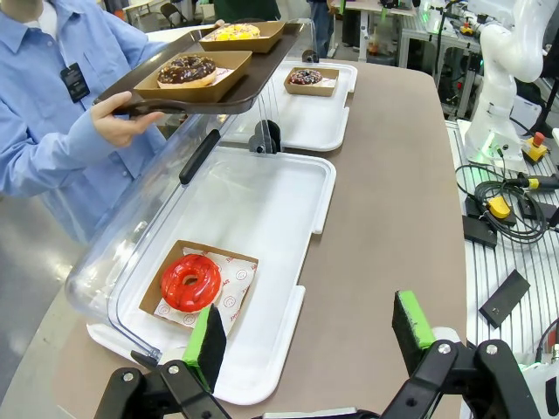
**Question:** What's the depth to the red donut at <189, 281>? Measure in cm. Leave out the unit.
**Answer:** 44.6

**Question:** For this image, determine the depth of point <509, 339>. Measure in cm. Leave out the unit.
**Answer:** 48.7

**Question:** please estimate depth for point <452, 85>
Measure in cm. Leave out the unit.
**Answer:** 225.6

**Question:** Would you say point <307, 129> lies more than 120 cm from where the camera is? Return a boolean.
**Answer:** false

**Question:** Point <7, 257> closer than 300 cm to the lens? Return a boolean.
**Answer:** true

